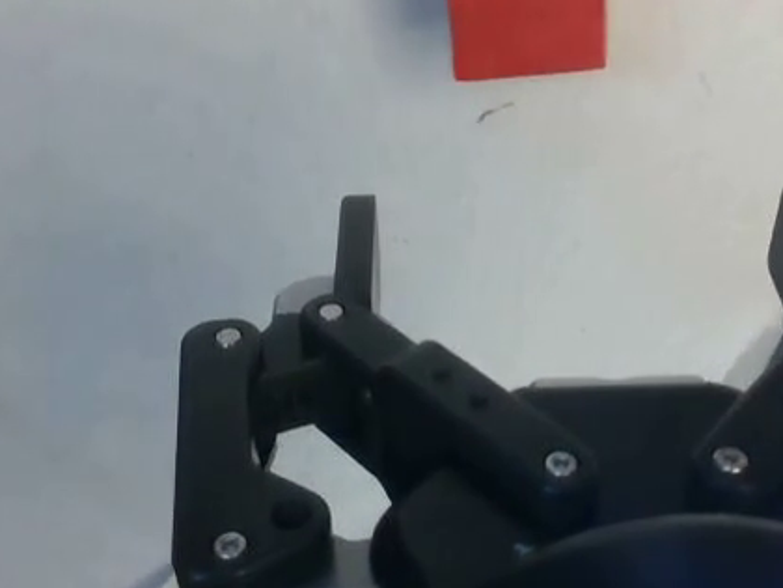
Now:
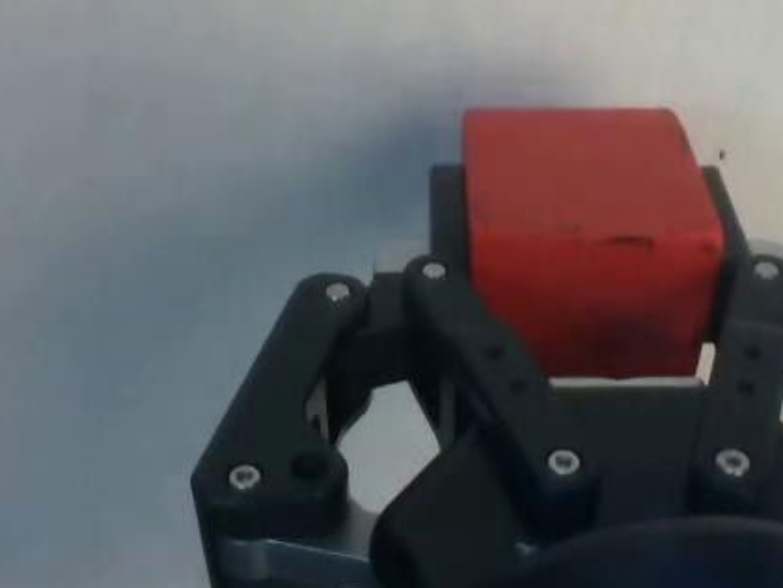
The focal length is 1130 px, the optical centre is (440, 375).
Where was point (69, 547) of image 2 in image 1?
[125, 308]
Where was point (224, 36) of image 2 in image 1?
out of view
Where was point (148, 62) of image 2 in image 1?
out of view
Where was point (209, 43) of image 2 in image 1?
out of view
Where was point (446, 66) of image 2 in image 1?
out of view
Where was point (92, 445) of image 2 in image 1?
[142, 210]
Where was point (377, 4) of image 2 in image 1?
out of view
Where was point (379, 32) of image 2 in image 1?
out of view
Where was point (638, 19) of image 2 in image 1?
out of view
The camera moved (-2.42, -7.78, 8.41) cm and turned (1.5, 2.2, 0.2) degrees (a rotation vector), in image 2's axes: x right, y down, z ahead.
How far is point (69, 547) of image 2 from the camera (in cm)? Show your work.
In image 1: (125, 308)
Lens distortion: small
Without the rotation = (125, 308) rotated by (-1.5, -2.2, -0.2) degrees = (78, 338)
Disparity in y = 338 − 547 = -209 px
Pixels from centre = 338 − 375 = -37 px
Depth = (focal length × move down − pixels from centre × move ahead) / disparity = (1130 × (-7.78) − (-37) × 8.41) / (-209) = (-8791.4 − (-311.17)) / (-209) = -8480.23 / (-209) = 40.6 cm
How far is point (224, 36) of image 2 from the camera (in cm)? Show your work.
In image 1: out of view, so can't triangulate
Estimated depth ≈ 28.7 cm
